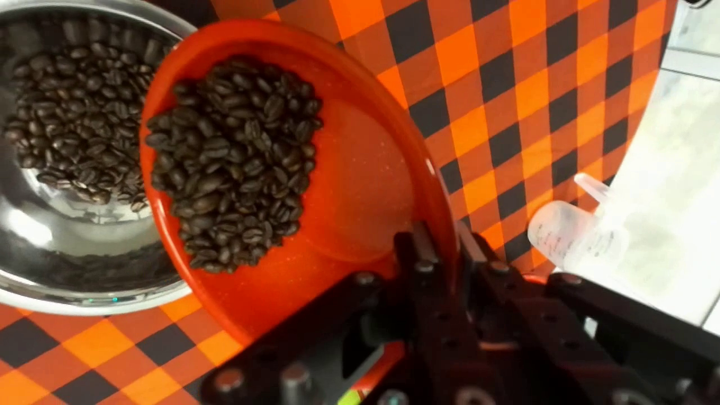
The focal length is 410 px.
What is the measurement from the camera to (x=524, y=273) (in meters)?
0.581

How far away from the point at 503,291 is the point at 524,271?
503 mm

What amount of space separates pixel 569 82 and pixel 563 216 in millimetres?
167

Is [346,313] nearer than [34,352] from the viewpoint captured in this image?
Yes

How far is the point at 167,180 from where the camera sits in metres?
0.184

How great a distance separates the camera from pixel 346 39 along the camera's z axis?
331 mm

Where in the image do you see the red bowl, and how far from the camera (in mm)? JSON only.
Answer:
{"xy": [366, 185], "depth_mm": 187}

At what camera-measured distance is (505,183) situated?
479mm

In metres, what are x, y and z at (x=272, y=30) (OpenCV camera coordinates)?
(-0.031, -0.061, 0.145)

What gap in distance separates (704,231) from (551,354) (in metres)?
2.864

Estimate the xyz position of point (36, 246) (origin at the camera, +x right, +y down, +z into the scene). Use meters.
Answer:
(-0.218, 0.028, 0.278)

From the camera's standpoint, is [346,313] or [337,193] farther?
[337,193]

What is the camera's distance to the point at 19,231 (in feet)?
0.894

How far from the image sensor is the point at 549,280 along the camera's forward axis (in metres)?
0.127

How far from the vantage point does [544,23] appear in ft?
1.303

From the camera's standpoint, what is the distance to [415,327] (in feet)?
0.321

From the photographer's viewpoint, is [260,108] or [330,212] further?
[330,212]

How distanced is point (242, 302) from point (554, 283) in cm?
14.8
